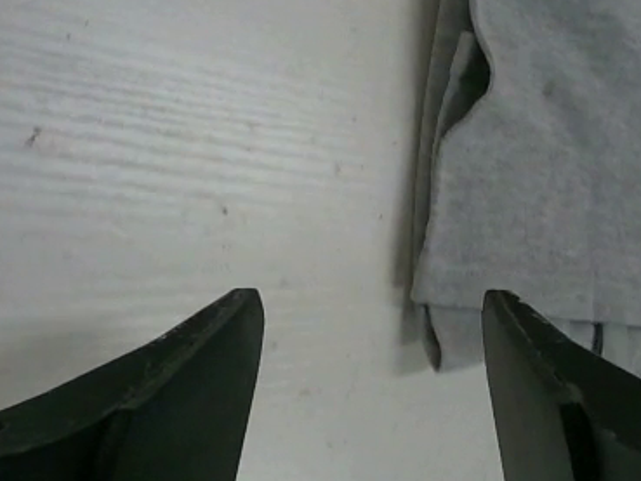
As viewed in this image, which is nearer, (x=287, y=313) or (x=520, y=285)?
(x=287, y=313)

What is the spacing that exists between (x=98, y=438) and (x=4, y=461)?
0.02 metres

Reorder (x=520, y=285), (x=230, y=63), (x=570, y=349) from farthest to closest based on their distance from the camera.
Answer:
1. (x=520, y=285)
2. (x=230, y=63)
3. (x=570, y=349)

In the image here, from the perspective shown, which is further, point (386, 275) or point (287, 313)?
point (386, 275)

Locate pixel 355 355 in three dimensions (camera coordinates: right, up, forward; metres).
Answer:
(0.012, -0.039, 0.234)

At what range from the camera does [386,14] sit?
0.792ft

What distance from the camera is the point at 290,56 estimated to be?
219 mm

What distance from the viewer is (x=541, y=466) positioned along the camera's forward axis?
0.305ft

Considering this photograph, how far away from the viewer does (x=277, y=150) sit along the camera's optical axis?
0.22 metres

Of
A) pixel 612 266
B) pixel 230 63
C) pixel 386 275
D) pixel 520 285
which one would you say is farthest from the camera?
pixel 612 266

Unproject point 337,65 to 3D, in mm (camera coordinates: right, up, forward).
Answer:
(6, 60, 230)

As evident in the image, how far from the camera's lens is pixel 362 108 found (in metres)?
0.23

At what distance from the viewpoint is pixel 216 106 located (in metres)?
0.21

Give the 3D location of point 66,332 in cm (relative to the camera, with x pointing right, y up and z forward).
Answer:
(-6.5, -2.4, 18.3)

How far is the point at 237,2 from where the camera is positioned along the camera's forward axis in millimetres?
209

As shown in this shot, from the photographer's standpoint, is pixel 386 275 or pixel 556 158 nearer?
pixel 386 275

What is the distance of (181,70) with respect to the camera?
0.20 meters

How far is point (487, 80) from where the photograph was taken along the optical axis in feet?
0.83

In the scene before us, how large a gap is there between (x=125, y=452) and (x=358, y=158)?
16.6cm

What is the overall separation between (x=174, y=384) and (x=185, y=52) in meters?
0.13

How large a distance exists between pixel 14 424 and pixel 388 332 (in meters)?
0.17

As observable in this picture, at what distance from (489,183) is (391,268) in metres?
0.05
